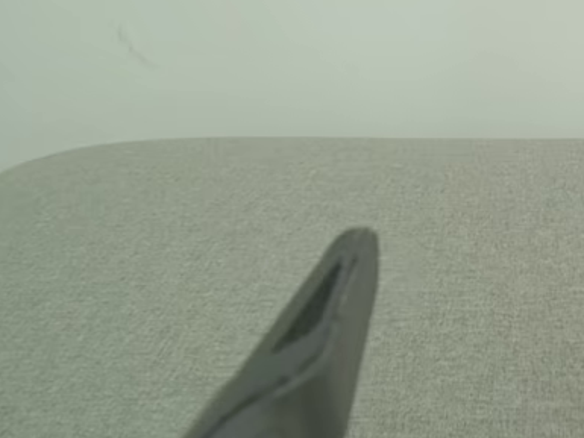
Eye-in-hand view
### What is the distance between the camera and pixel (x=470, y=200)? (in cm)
About 38.4 centimeters.

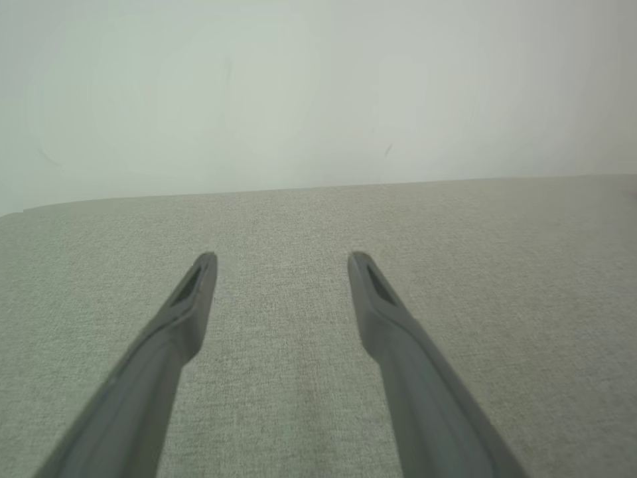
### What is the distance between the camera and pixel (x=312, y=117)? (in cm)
About 56.1 centimeters.

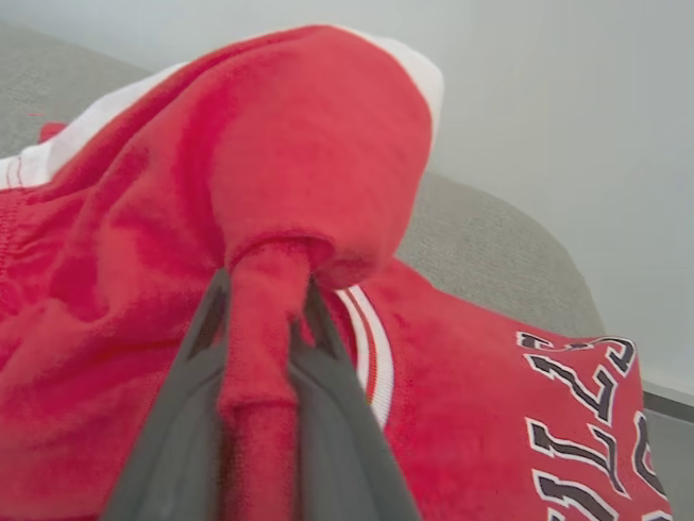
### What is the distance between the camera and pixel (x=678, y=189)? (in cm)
About 53.1 centimeters.

